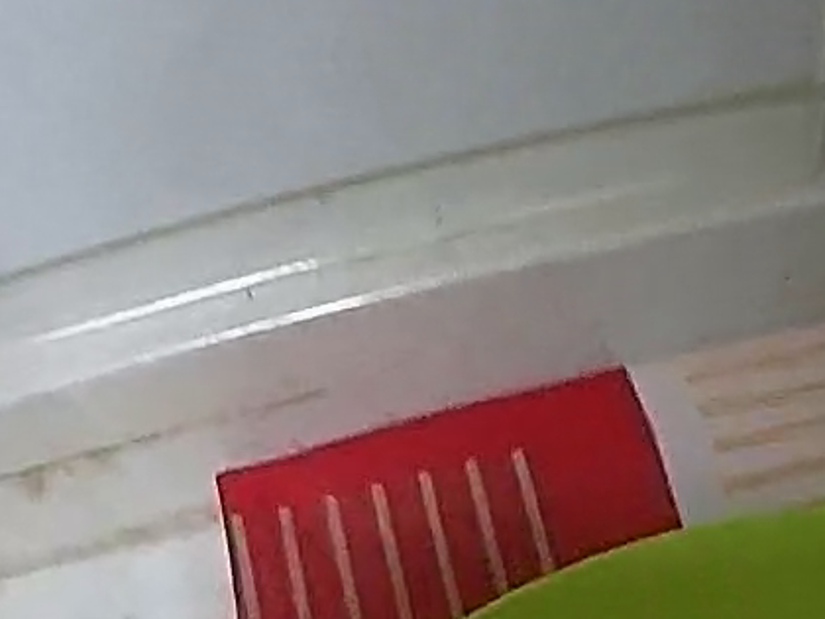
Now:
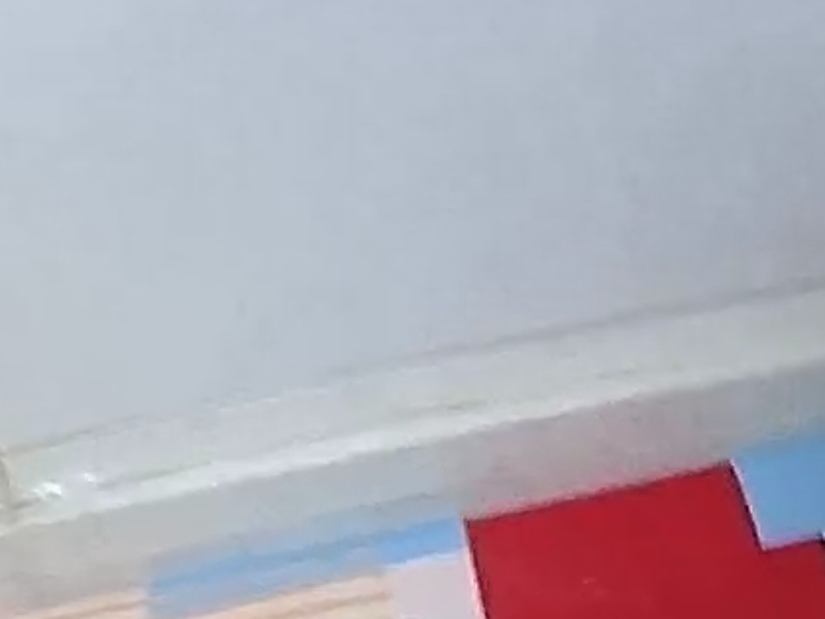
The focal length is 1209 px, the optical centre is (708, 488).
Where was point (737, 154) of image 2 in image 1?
out of view
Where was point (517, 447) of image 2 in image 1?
out of view
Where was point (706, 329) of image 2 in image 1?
out of view
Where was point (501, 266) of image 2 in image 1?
out of view
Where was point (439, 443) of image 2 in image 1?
out of view
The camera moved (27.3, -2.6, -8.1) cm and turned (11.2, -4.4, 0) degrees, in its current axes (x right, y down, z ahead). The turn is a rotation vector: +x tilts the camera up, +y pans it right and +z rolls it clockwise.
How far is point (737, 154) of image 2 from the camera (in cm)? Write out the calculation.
In image 1: out of view, so can't triangulate
Estimated depth ≈ 36.0 cm
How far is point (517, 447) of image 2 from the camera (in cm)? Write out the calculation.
In image 1: out of view, so can't triangulate
Estimated depth ≈ 37.1 cm
